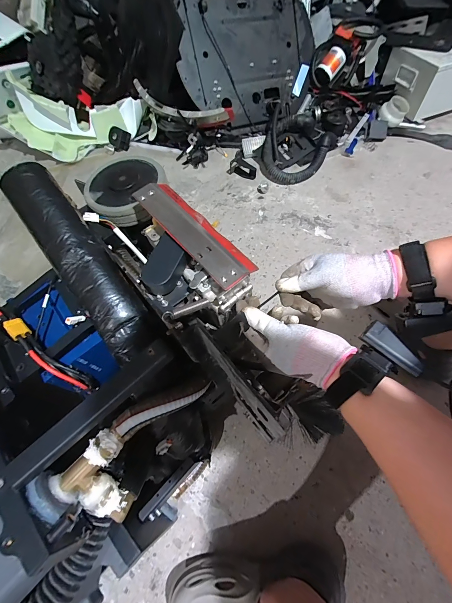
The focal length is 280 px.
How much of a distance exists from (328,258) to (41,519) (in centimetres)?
42.4

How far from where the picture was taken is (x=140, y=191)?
42.2cm

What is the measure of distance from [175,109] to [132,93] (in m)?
0.213

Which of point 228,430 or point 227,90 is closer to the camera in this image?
point 228,430

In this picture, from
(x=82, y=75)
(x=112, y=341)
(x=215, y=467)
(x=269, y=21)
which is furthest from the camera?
(x=82, y=75)

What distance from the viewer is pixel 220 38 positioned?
927 mm

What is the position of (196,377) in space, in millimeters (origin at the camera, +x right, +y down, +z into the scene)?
(-44, 113, 409)

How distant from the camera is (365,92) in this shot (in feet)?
3.421

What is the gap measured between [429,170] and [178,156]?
94.3 centimetres

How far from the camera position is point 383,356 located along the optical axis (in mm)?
308

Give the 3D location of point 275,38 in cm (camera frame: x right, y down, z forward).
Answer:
(17.4, -93.3, 98.2)

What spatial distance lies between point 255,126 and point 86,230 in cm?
97.1

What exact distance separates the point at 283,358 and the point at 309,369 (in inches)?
1.26

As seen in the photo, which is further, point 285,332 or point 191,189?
point 191,189

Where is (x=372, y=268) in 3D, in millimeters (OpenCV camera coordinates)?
(178, -40, 337)

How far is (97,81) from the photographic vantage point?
1.094 meters

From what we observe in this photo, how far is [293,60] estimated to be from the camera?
1030 millimetres

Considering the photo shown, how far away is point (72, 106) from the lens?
1076mm

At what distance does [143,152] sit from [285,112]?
59.5 cm

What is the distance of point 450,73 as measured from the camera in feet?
3.156

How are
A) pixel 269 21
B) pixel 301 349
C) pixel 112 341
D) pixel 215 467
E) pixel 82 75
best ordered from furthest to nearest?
pixel 82 75 > pixel 269 21 > pixel 215 467 > pixel 112 341 > pixel 301 349

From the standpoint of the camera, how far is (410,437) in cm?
24.7

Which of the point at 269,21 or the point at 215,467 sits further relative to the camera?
the point at 269,21
